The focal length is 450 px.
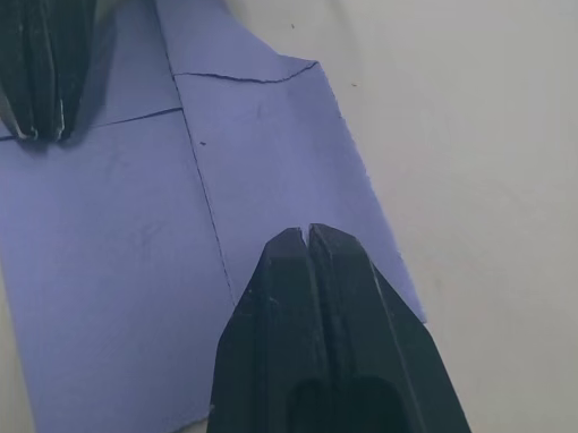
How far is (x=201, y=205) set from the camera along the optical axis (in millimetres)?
108

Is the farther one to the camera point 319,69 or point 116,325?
point 319,69

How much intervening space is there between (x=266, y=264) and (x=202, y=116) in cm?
5.9

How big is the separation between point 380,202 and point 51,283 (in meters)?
0.08

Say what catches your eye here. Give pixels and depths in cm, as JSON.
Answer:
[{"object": "paper", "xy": [124, 253], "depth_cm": 10.0}]

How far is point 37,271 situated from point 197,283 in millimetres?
35

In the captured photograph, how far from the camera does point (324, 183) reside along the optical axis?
0.12 meters

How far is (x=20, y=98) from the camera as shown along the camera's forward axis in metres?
0.09

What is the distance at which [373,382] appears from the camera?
0.06 metres

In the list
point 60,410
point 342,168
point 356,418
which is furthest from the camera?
point 342,168

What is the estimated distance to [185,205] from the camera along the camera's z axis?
0.353ft

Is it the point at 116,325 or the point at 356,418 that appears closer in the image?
the point at 356,418

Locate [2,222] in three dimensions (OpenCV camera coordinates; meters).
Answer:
(-0.064, 0.001, 0.096)

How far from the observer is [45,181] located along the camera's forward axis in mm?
102

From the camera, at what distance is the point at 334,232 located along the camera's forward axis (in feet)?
0.28

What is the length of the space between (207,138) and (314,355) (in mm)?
70

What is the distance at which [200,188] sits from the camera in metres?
0.11

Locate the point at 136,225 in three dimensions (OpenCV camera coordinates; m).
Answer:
(-0.036, 0.002, 0.103)
